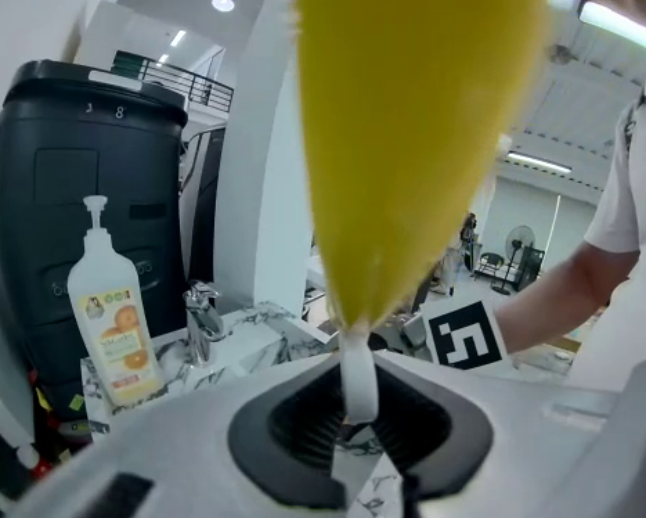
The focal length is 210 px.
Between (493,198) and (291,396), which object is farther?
(493,198)

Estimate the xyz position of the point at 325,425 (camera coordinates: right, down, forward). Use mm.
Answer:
(0, 76, 82)

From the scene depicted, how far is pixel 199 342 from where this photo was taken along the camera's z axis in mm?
355

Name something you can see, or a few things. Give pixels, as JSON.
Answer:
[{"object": "yellow handle", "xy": [425, 83]}, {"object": "black bin", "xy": [76, 179]}]

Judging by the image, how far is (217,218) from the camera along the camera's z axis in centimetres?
61.8

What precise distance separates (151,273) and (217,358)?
376mm

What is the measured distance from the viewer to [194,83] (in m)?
3.678

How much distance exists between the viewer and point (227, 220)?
582 mm

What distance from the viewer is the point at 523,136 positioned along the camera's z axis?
2166 mm

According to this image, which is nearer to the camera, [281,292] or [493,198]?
[281,292]

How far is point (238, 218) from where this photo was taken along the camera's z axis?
541 mm

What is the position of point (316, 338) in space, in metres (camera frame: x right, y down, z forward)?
(-0.017, 0.179, 0.457)

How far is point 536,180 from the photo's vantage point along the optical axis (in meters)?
2.983

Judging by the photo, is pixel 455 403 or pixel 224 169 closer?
pixel 455 403

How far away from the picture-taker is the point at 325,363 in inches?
3.52

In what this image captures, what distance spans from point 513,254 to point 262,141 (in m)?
4.795

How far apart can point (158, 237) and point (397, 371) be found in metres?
0.724

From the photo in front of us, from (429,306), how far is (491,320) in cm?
5.7
